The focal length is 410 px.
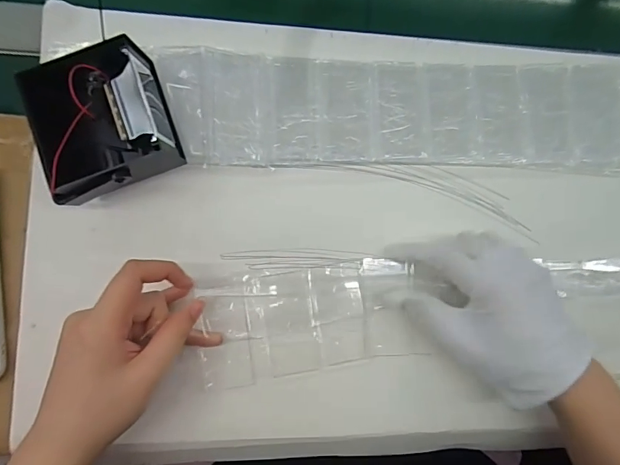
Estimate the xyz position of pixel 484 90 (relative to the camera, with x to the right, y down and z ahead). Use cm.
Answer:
(15.6, -12.6, 35.6)

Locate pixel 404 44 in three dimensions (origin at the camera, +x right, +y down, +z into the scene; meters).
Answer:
(0.086, -0.170, 0.365)

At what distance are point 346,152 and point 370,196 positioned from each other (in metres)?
0.042

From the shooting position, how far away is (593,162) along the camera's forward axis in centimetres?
36.0

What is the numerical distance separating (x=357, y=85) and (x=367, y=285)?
16.9 centimetres

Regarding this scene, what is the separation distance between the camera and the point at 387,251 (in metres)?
0.345

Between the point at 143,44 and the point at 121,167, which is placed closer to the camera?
the point at 121,167

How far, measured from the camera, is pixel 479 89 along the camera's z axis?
356mm

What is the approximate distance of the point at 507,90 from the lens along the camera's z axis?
0.357 m

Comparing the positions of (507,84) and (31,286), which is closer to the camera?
(31,286)

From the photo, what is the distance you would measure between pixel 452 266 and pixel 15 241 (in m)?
0.326

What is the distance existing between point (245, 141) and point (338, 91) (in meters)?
0.090

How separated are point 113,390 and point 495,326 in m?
0.256

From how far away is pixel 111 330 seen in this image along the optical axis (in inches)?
10.16

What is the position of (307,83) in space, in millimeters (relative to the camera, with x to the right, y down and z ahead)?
(-2, -125, 344)

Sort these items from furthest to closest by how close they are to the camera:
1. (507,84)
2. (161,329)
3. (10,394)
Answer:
(507,84), (10,394), (161,329)

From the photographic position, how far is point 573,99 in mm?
365

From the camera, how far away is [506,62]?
0.363 meters

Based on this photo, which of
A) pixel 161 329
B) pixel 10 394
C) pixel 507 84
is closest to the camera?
pixel 161 329

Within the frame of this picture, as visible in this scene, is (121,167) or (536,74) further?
(536,74)

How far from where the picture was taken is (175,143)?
12.36 inches

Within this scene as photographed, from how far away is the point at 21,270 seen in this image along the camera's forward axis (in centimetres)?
32.1
